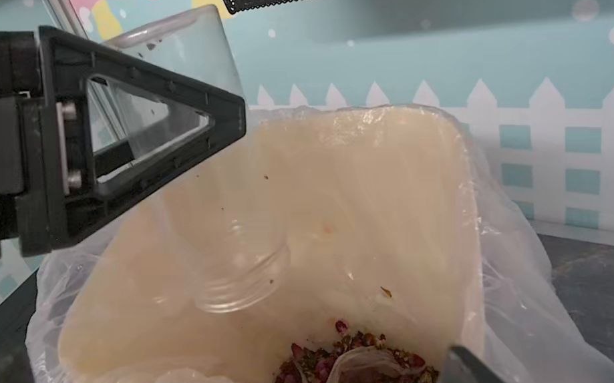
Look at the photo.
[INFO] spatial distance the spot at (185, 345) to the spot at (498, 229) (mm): 193
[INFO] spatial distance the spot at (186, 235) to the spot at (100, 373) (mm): 117
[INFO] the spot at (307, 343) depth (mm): 450
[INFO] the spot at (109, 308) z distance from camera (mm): 242
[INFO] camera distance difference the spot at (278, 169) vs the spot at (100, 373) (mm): 132
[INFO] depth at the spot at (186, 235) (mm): 323
